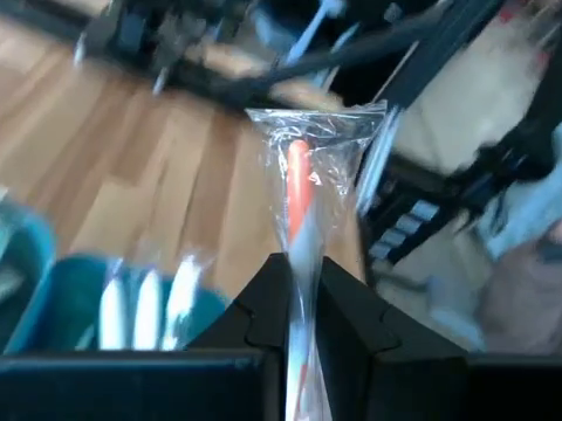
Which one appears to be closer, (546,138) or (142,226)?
(142,226)

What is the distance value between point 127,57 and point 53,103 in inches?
5.22

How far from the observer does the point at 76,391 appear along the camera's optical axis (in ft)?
0.111

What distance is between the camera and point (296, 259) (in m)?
0.100

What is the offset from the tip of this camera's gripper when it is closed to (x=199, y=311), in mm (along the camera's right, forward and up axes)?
(-65, 167, -54)

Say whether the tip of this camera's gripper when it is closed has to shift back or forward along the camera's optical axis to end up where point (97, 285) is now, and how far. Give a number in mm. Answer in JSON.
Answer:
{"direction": "forward", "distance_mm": 163}

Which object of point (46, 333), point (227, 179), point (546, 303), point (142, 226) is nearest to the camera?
point (46, 333)

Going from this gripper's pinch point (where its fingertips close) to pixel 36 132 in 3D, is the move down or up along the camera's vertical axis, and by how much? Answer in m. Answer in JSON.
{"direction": "up", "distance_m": 0.103}

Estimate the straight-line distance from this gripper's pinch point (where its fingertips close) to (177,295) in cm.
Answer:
18.2

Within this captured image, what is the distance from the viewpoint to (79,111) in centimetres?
43.6

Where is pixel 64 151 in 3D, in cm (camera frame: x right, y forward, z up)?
(-23.0, 39.2, 6.3)

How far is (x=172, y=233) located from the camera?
1.281 feet

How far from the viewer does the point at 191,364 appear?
3.4 cm

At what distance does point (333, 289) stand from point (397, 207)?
0.639 m

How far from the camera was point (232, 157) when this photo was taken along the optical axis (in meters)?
0.511

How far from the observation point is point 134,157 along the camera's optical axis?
0.431 meters

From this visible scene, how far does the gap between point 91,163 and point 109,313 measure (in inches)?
8.23

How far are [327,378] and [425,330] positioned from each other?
0.090 ft

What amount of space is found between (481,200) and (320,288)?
70.7cm

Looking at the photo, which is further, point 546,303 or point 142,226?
point 546,303

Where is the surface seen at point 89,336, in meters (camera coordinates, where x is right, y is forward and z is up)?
(-0.147, 0.282, -0.097)

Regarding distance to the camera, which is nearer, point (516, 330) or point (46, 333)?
point (46, 333)

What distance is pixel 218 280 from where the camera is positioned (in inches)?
14.97

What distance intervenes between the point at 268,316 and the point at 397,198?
64.5 cm

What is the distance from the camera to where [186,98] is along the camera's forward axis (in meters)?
0.548

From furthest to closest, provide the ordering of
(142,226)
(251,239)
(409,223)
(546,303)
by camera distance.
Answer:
(409,223)
(546,303)
(251,239)
(142,226)

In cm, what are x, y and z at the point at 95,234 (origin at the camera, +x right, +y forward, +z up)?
(-17.5, 35.0, -2.3)
